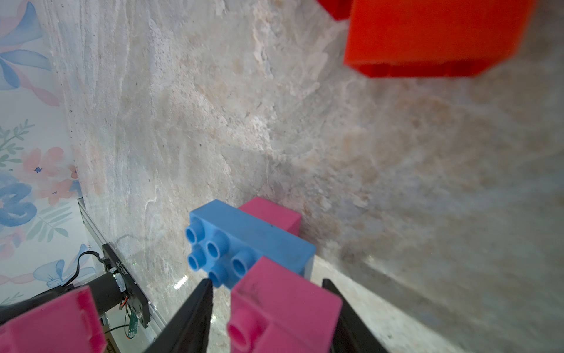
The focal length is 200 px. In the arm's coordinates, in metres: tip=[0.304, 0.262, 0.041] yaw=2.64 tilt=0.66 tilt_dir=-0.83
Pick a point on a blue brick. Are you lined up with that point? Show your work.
Blue brick: at (230, 238)
Spot straight below the gripper: (299, 257)
Error right in the image ≈ -0.016 m
Error up in the image ≈ 0.025 m
Image right, in the arm's axes = (cos(yaw), sin(yaw)) = (cos(2.64), sin(2.64)) = (-0.877, 0.481)
Image up, in the arm's axes = (-sin(yaw), cos(yaw)) = (-0.481, -0.877)
Move = error right * image right + error up * image up = -0.016 * (-0.877, 0.481) + 0.025 * (-0.481, -0.877) = (0.002, -0.030) m
Goal = tip + move = (0.304, 0.262) + (0.002, -0.030) = (0.306, 0.232) m
Distance to move = sqrt(0.002^2 + (-0.030)^2) = 0.030 m
Lined up (within 0.02 m)? 0.030 >= 0.02, so no
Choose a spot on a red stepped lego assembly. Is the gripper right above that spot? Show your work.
Red stepped lego assembly: at (410, 38)
Spot straight below the gripper: (299, 257)
Error right in the image ≈ 0.042 m
Error up in the image ≈ 0.090 m
Image right, in the arm's axes = (cos(yaw), sin(yaw)) = (cos(2.64), sin(2.64)) = (-0.877, 0.481)
Image up, in the arm's axes = (-sin(yaw), cos(yaw)) = (-0.481, -0.877)
Move = error right * image right + error up * image up = 0.042 * (-0.877, 0.481) + 0.090 * (-0.481, -0.877) = (-0.080, -0.059) m
Goal = tip + move = (0.304, 0.262) + (-0.080, -0.059) = (0.224, 0.203) m
Distance to move = sqrt((-0.080)^2 + (-0.059)^2) = 0.099 m
Lined up (within 0.02 m)? 0.099 >= 0.02, so no
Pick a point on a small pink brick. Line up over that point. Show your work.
Small pink brick: at (285, 313)
Spot straight below the gripper: (299, 257)
Error right in the image ≈ 0.022 m, ignoring height (the point only appears left of the landing spot because of the viewpoint)
Error up in the image ≈ 0.021 m, ignoring height (the point only appears below the landing spot because of the viewpoint)
Image right, in the arm's axes = (cos(yaw), sin(yaw)) = (cos(2.64), sin(2.64)) = (-0.877, 0.481)
Image up, in the arm's axes = (-sin(yaw), cos(yaw)) = (-0.481, -0.877)
Move = error right * image right + error up * image up = 0.022 * (-0.877, 0.481) + 0.021 * (-0.481, -0.877) = (-0.029, -0.008) m
Goal = tip + move = (0.304, 0.262) + (-0.029, -0.008) = (0.275, 0.254) m
Distance to move = sqrt((-0.029)^2 + (-0.008)^2) = 0.030 m
Lined up before the move (within 0.02 m)? 0.030 >= 0.02, so no
